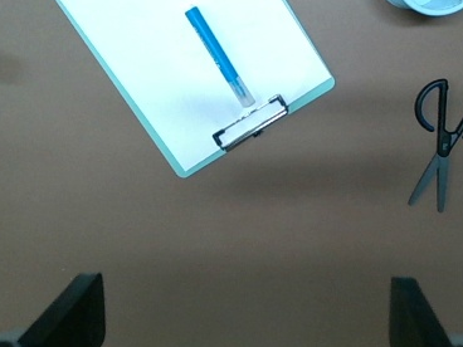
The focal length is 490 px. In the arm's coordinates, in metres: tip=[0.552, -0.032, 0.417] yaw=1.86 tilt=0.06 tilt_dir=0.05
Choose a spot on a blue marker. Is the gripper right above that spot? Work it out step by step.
Blue marker: at (218, 57)
Going straight down, the gripper lands at: (275, 104)
Gap right in the image: about -0.064 m
Gap up in the image: about 0.056 m
Image right, in the arm's axes = (cos(yaw), sin(yaw)) = (cos(1.86), sin(1.86)) = (-0.285, 0.958)
Image up, in the arm's axes = (-sin(yaw), cos(yaw)) = (-0.958, -0.285)
Move = gap right * image right + gap up * image up = -0.064 * (-0.285, 0.958) + 0.056 * (-0.958, -0.285) = (-0.035, -0.077) m
New position = tip + move = (0.552, -0.032) + (-0.035, -0.077) = (0.517, -0.109) m
Distance to move = sqrt((-0.035)^2 + (-0.077)^2) = 0.085 m
Lined up (within 0.02 m)? 0.085 >= 0.02, so no
